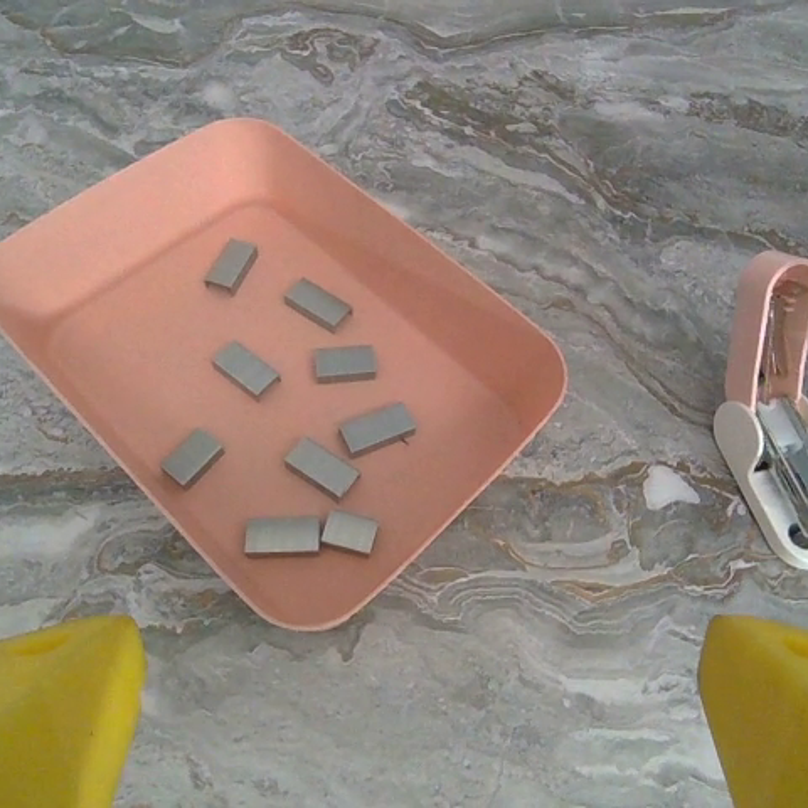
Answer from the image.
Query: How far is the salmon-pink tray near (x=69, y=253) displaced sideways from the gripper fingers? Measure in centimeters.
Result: 13.5 centimeters to the left
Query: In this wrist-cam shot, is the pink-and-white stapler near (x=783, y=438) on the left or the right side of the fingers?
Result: Right
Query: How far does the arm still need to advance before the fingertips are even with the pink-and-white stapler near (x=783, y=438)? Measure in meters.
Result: 0.148 meters
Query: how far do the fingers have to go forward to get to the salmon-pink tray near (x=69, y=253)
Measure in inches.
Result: 7.2 inches
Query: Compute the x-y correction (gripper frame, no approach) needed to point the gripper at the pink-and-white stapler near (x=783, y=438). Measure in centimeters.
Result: 13.5 centimeters to the right, 4.5 centimeters down
